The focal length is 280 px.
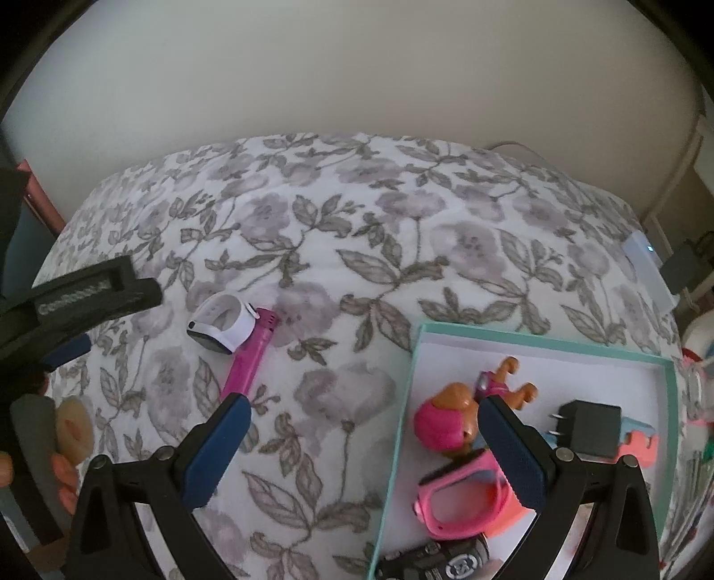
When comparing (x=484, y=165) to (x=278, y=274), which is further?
(x=484, y=165)

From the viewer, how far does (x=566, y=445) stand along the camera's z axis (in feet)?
0.445

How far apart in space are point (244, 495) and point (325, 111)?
1.641 ft

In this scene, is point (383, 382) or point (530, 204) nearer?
point (383, 382)

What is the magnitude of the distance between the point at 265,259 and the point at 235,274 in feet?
0.107

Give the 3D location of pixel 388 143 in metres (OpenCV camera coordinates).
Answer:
(0.038, -0.241, 0.333)

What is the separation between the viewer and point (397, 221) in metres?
0.259

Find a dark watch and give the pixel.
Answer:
(446,560)

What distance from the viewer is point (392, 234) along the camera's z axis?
252 millimetres

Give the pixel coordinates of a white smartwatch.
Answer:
(222, 326)

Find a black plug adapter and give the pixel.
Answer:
(588,429)

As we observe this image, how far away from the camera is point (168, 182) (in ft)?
1.149

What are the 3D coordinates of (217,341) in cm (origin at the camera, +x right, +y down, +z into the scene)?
(-10.7, 2.1, 18.3)

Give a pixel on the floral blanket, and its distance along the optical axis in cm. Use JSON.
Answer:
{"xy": [357, 250], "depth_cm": 24.5}

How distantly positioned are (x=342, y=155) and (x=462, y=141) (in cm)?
20.1

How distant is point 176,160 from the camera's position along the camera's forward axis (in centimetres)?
38.9

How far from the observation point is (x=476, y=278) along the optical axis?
225 millimetres

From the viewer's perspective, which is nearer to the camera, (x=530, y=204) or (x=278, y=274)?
(x=278, y=274)

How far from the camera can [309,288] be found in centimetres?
22.8

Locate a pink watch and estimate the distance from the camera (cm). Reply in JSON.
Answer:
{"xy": [464, 500], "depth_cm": 14.6}

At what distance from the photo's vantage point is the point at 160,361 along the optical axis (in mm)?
204

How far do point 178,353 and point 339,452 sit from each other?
0.548 ft

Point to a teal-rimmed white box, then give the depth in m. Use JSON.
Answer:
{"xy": [404, 401], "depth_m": 0.155}
